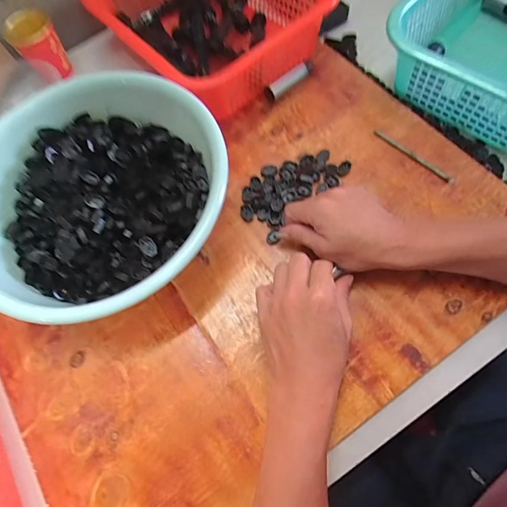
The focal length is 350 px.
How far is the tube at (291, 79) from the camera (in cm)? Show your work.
Opposite edges: (266, 97), (311, 64)
Physical span ≈ 7.9 cm
Span in pixels = √((311 - 266)² + (97 - 64)²) = 56 px
Depth = focal length · physical span / span in pixels = 350 · 7.9 / 56 = 49.4 cm
